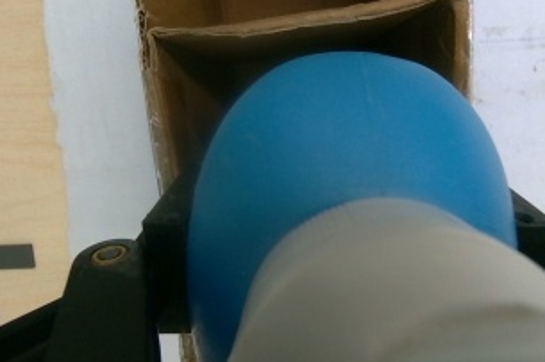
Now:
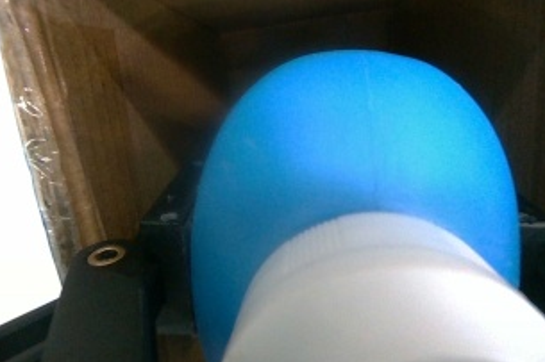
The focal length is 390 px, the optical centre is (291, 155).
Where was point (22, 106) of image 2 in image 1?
[152, 121]
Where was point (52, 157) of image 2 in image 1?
[163, 146]
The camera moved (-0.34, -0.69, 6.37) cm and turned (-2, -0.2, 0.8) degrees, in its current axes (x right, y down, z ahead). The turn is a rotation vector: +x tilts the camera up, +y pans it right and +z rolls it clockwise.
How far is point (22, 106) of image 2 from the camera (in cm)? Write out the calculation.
Same point in image 1: (152, 121)
Lens distortion: small
Without the rotation = (152, 121) rotated by (2, 0.2, -0.8) degrees = (152, 109)
Disparity in x = 152 - 22 = 130 px
Pixels from centre = 152 - 291 = -139 px
Depth = (focal length * move right - pixels from centre * move ahead) / disparity = (390 * (-0.34) - (-139) * 6.37) / 130 = (-132.6 - (-885.43)) / 130 = 752.83 / 130 = 5.8 cm
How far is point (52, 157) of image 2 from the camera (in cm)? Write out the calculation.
Same point in image 1: (163, 146)
Lens distortion: small
Without the rotation = (163, 146) rotated by (2, 0.2, -0.8) degrees = (164, 134)
Disparity in x = 164 - 52 = 112 px
Pixels from centre = 164 - 291 = -127 px
Depth = (focal length * move right - pixels from centre * move ahead) / disparity = (390 * (-0.34) - (-127) * 6.37) / 112 = (-132.6 - (-808.99)) / 112 = 676.39 / 112 = 6.0 cm
